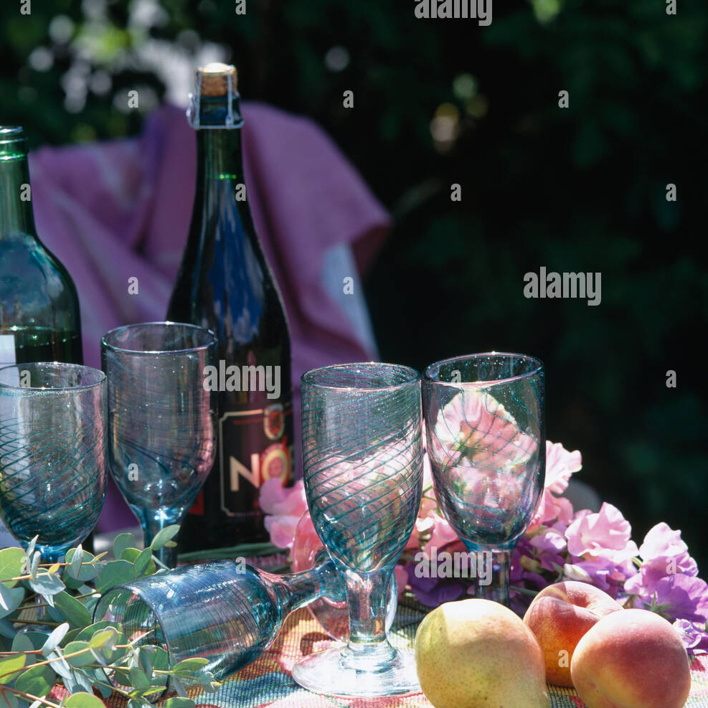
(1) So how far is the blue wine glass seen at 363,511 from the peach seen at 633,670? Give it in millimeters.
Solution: Roughly 158 millimeters.
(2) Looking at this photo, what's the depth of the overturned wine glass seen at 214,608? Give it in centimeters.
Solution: Close to 87.4 centimeters.
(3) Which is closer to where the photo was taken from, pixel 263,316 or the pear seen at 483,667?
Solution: The pear seen at 483,667.
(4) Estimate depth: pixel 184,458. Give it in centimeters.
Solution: That's 94.0 centimeters.
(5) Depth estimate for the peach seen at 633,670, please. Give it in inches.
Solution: Estimated at 31.8 inches.
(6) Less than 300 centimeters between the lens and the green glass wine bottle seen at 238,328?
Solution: yes
